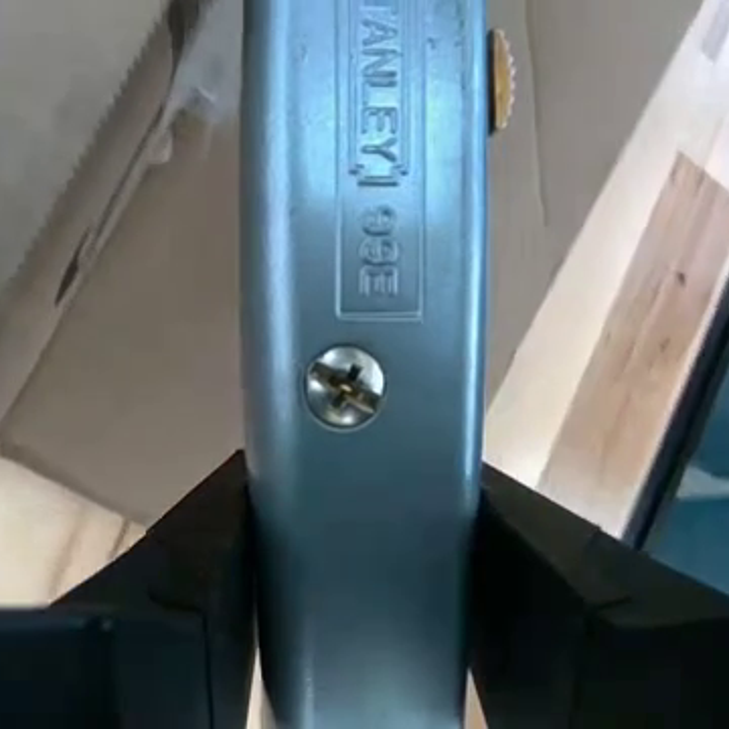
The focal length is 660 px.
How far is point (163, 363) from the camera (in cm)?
18.8
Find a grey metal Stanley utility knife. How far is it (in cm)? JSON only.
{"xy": [365, 98], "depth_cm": 7.0}
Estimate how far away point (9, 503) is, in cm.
17.6
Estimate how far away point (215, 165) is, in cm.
18.8
